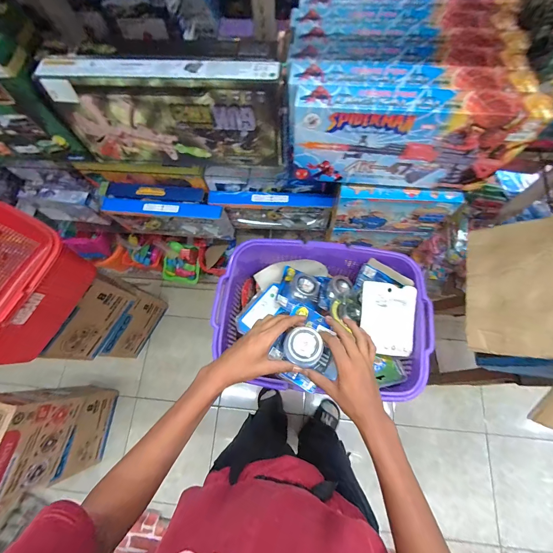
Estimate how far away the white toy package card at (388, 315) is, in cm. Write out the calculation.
Endpoints: (388, 283), (388, 355)
Real size ~ 14.3 cm
Apparent size = 355 - 283 = 72 px
Focal length ~ 280 px
Distance = focal length * real size / apparent size = 280 * 14.3 / 72 = 55.6 cm
